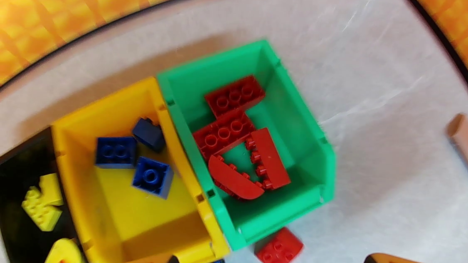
The red lego at (279, 252) or the green container at (307, 156): which is wider in real life? Format: JSON
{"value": "green container"}
Would a person carrying the green container at (307, 156) over to the yellow container at (122, 224) have to move it toward the right or the left side of the photo? Format: JSON
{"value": "left"}
When the red lego at (279, 252) is moved to the yellow container at (122, 224), does it go right or left in the photo? Format: JSON
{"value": "left"}
Answer down or up: on screen, which way is the green container at (307, 156) from the red lego at (279, 252)? Format: JSON
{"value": "up"}
